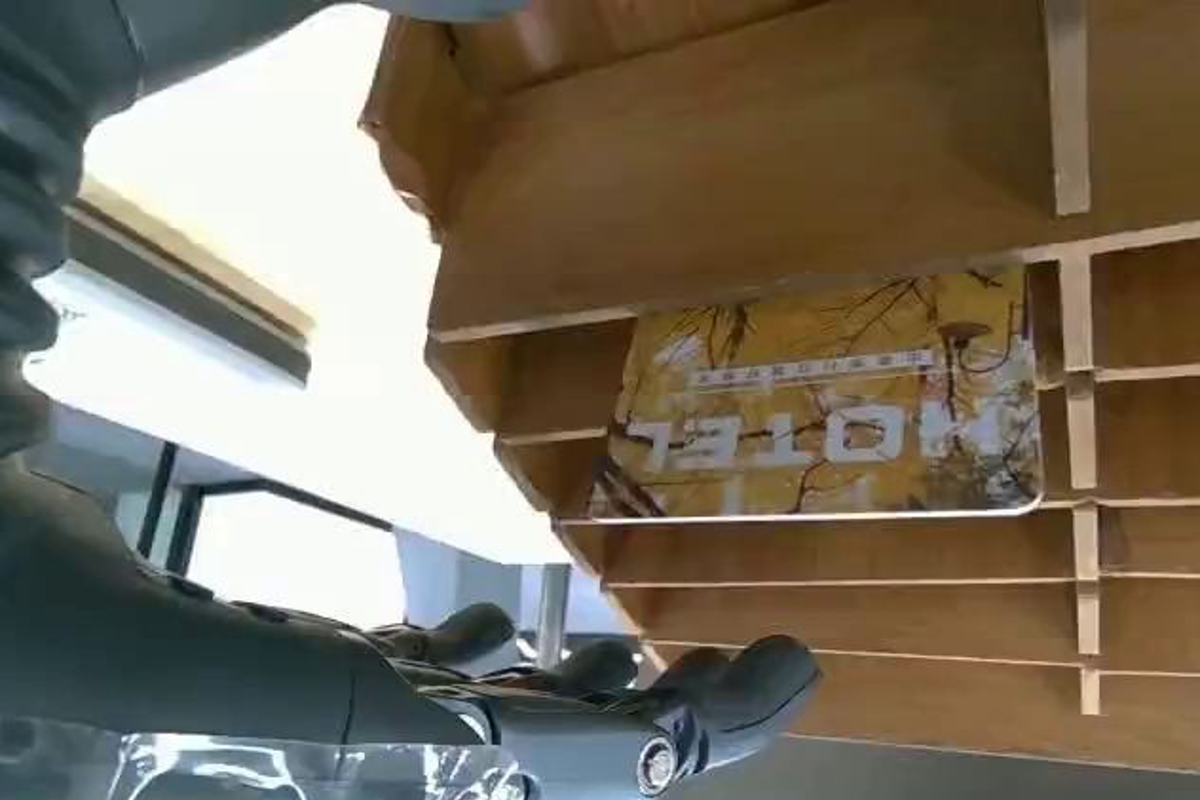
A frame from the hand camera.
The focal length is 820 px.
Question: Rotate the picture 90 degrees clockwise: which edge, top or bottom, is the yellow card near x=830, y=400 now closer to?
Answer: bottom

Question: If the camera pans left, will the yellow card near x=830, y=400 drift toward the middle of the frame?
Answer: no

